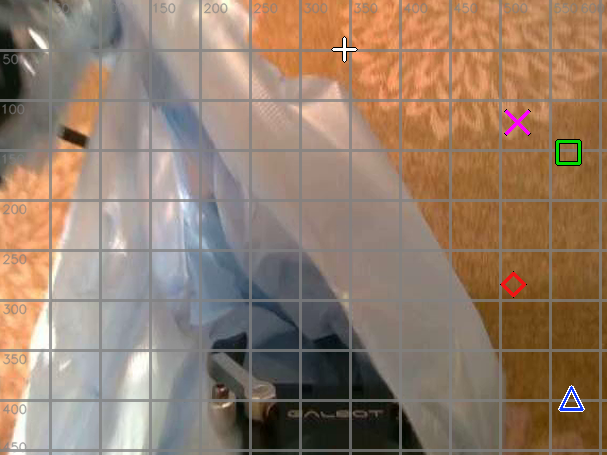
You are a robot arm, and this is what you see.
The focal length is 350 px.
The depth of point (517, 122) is 51 cm.
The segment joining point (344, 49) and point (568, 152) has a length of 37 cm.
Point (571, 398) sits 38 cm from the camera.
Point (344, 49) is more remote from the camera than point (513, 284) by 19 cm.
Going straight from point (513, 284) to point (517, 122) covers 20 cm.
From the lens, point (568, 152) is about 48 cm away.
